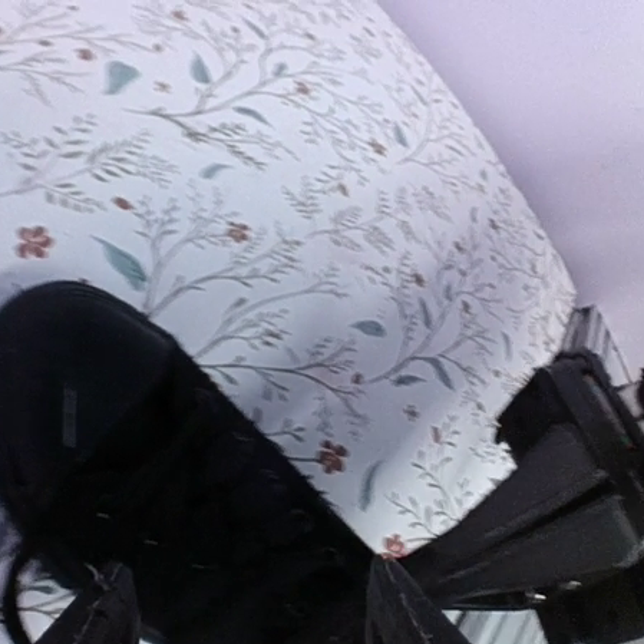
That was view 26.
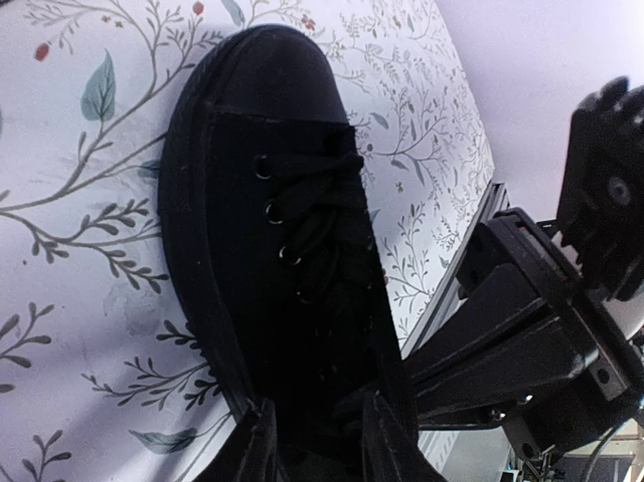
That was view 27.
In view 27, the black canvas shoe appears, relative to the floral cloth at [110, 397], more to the right.
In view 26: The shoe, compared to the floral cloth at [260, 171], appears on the left side in the image.
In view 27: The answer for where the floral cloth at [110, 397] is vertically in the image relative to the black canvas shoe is down.
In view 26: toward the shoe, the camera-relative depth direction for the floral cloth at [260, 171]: closer
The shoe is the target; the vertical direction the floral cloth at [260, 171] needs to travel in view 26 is down.
